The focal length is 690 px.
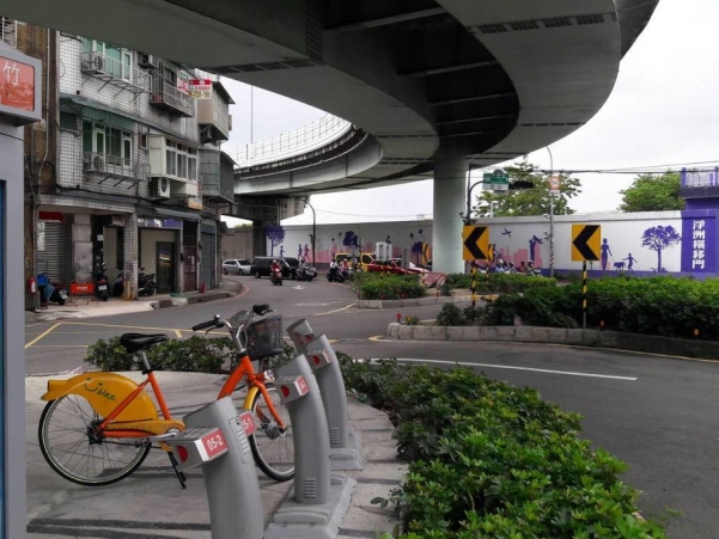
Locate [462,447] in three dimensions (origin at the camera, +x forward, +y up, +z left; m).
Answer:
(4.24, -1.09, -0.63)

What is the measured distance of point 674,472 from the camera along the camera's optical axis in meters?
5.82

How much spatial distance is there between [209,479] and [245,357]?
2116 millimetres

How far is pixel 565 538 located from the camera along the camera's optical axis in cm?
314

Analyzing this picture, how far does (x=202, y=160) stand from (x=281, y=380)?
97.9 feet

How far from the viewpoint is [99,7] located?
8335 mm

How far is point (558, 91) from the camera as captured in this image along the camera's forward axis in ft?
50.1

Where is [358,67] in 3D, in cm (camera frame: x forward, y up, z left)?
(1240, 366, 3)

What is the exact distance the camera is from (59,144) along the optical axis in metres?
21.9

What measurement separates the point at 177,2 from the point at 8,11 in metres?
2.20

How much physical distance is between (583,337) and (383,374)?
294 inches

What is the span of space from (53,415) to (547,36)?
953 centimetres

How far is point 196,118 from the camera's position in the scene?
31.2 m

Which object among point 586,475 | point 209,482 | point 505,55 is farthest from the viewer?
point 505,55

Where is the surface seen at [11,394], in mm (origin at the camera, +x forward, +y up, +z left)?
(2930, -549, 1522)

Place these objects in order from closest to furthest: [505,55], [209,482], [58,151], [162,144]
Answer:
[209,482], [505,55], [58,151], [162,144]

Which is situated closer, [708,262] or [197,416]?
[197,416]

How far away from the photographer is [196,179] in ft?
102

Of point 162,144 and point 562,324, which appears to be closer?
point 562,324

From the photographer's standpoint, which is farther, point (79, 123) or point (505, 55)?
point (79, 123)

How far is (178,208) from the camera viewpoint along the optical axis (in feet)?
97.3

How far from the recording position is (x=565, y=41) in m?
11.5

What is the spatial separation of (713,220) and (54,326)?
101 feet
